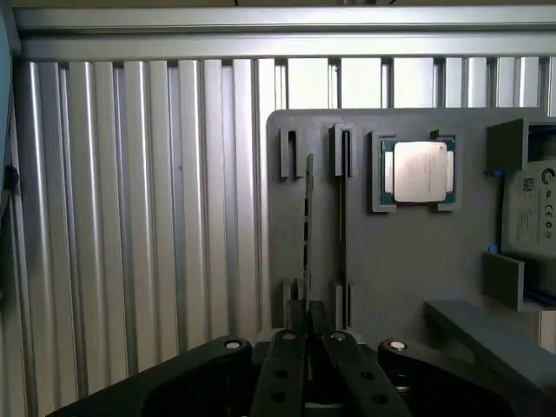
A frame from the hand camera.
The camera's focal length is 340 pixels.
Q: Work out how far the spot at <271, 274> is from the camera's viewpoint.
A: The camera is 25.9 cm from the spot at <271, 274>.
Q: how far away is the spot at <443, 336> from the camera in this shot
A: Maybe 25.8 cm.
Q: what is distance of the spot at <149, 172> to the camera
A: The spot at <149, 172> sits about 25.6 cm away.
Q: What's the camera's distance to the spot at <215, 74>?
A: 25.1 cm.
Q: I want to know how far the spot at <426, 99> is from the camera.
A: Around 25.4 cm.
